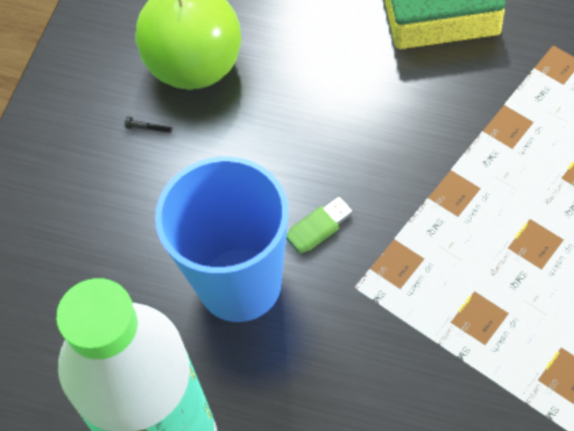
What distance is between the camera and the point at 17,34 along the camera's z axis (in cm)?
158.1

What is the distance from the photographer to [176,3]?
0.671 m

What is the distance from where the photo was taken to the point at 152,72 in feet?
2.277

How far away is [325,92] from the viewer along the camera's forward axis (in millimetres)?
705

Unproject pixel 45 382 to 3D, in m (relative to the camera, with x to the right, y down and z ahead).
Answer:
(-0.132, 0.092, 0.625)

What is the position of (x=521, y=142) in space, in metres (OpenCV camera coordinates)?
(0.142, -0.044, 0.678)

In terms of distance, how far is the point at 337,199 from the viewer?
66.1cm

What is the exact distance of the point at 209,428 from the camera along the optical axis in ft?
1.881

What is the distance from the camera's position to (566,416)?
0.594m

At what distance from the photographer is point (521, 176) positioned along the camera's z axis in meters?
0.666

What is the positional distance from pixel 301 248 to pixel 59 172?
158 mm

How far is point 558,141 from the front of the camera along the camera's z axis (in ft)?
2.219

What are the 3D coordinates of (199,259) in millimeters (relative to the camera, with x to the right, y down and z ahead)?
(-49, 25, 635)
